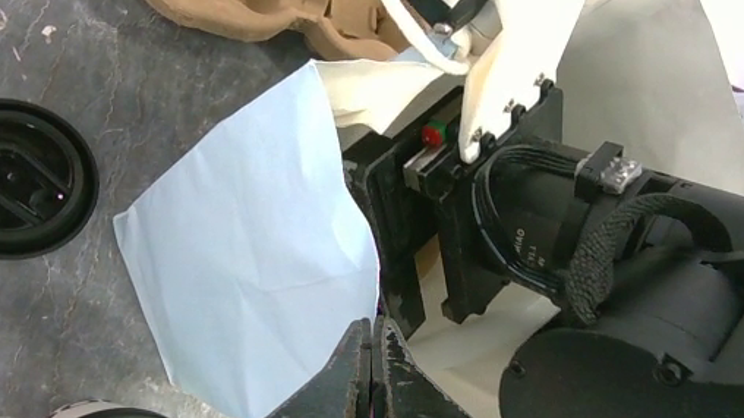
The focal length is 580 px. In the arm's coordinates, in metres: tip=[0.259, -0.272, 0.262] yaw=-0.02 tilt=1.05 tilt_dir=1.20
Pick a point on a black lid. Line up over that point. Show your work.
Black lid: at (3, 172)
Where the gripper would land: (168, 307)
Gap right in the image ≈ -0.093 m
Gap up in the image ≈ 0.074 m
Image right, in the arm's axes = (cos(yaw), sin(yaw)) = (cos(-0.02), sin(-0.02)) = (1.000, -0.020)
Image up, in the arm's axes = (-sin(yaw), cos(yaw)) = (0.020, 1.000)
Move = gap right × image right + gap up × image up = -0.093 × (1.000, -0.020) + 0.074 × (0.020, 1.000) = (-0.092, 0.076) m
Target = tip + move = (0.259, -0.272) + (-0.092, 0.076) = (0.167, -0.196) m
Length of the move = √((-0.092)² + 0.076²) = 0.119 m
Lined up before the move (within 0.02 m)? 0.119 ≥ 0.02, so no
